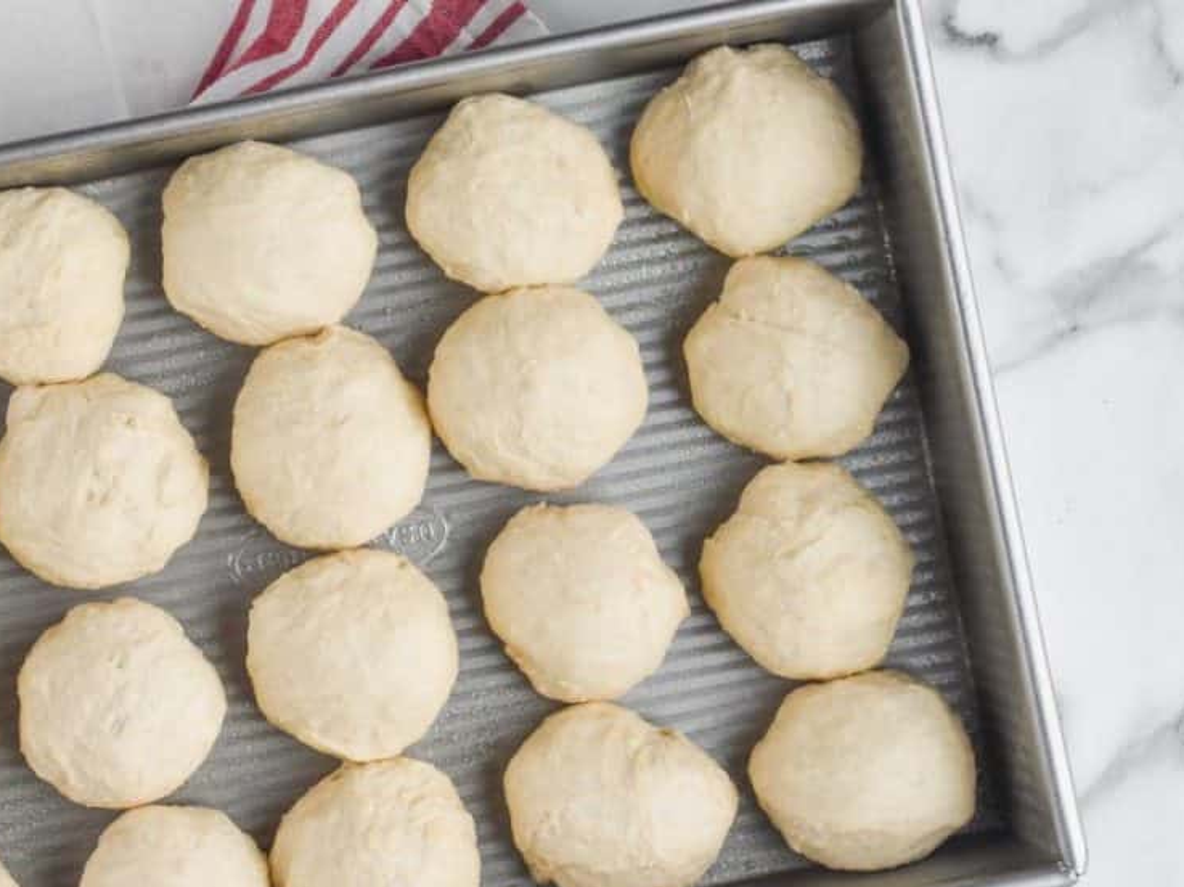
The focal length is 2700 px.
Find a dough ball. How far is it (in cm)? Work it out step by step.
Pixel: (749, 148)
Endpoints: (633, 156), (860, 140)
Apparent span = √((860 - 633)² + (156 - 140)²) = 228 px
Real span ≈ 6.2 cm
Depth = focal length × real span / apparent span = 2700 × 6.2 / 228 = 73.4 cm
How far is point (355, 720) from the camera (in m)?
0.74
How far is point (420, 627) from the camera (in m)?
0.74
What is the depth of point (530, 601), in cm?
74.0
